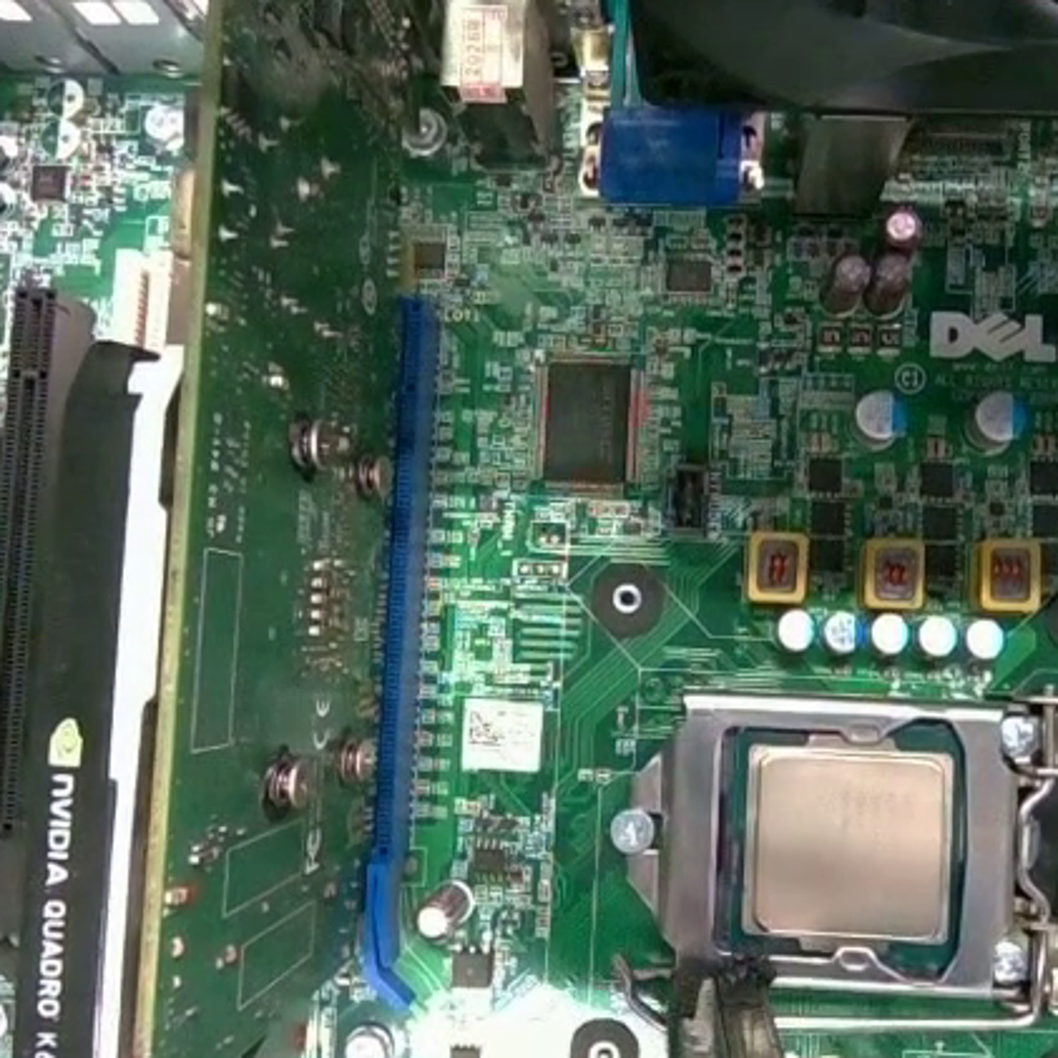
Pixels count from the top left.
[request] Width across the cpu, please. Answer in inches.
[reply] 1.3 inches
[request] The graphics card and the metal-framed socket: which one is nearer to the camera?
[reply] The graphics card
